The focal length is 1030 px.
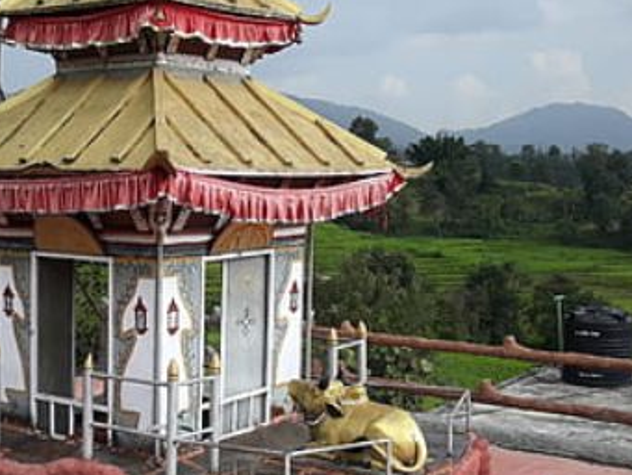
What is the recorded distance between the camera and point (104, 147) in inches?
258

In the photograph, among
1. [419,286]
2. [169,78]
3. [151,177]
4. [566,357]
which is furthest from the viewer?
[419,286]

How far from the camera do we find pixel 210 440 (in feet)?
22.1

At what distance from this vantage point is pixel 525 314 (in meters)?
35.6

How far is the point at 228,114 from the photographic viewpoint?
7.28 metres

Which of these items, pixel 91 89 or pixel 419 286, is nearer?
pixel 91 89

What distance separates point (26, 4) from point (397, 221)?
48864mm

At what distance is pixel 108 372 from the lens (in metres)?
7.01

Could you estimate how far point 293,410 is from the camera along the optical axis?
318 inches

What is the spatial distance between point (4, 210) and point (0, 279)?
3.38 feet

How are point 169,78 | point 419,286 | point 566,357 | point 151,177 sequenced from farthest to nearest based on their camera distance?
1. point 419,286
2. point 566,357
3. point 169,78
4. point 151,177

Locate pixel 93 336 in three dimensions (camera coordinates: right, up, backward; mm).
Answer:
(-2791, -1246, -12732)

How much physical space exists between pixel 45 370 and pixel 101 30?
8.48ft

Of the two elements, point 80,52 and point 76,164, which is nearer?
point 76,164

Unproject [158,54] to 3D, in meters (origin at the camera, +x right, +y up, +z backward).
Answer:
(-1.14, 1.32, -7.32)

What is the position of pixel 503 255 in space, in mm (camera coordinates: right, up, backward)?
(8912, -831, -49996)

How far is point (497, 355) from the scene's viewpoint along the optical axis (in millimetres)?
10141

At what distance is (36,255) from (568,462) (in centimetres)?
514

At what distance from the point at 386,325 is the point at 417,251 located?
30.1 meters

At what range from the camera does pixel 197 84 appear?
7.48 m

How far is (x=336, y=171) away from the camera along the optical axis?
7391 mm

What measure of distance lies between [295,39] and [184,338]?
2567mm

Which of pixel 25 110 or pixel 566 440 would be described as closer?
pixel 25 110
